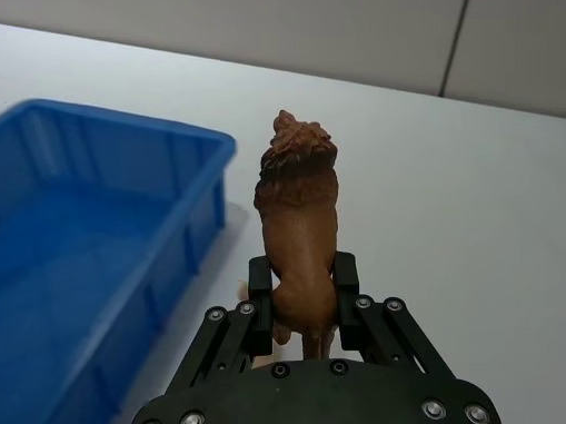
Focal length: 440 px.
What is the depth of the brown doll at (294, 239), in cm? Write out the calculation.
Real span ~ 7.7 cm
Edges: (293, 331), (297, 120)
Span in the image = sqrt((297 - 293)**2 + (331 - 120)**2) = 211 px
Depth = focal length * real span / span in the image = 440 * 7.7 / 211 = 16.1 cm
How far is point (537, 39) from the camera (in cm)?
46.8
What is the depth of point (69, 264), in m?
0.299
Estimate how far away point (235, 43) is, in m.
0.570
